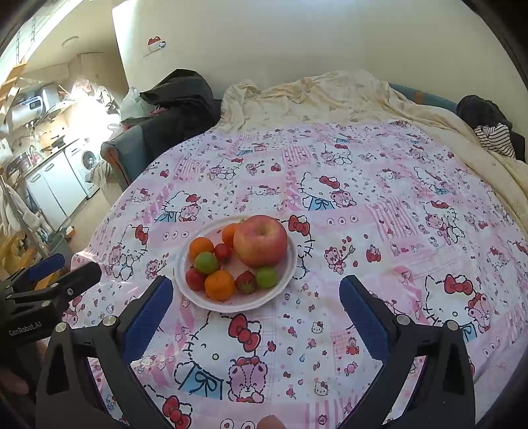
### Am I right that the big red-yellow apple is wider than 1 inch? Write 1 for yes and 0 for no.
1

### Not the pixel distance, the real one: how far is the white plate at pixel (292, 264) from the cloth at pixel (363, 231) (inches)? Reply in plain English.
5.3 inches or so.

